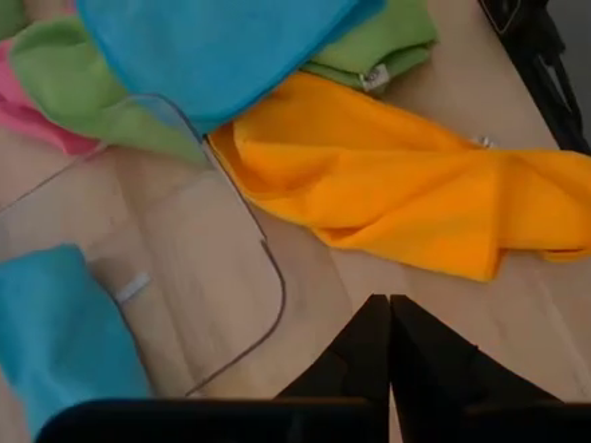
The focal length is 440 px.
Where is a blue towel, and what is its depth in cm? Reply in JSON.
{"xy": [205, 52], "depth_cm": 32.5}
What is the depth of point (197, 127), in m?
0.323
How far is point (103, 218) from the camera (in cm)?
36.2
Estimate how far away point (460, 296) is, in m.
0.326
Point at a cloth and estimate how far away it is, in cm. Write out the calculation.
Position in the image: (410, 196)
Edges: (406, 262), (445, 130)
Size in pixels = sqrt((445 - 406)^2 + (262 - 130)^2) = 138 px
True size: about 10.4 cm
Depth = focal length * true size / size in pixels = 440 * 10.4 / 138 = 33.2 cm
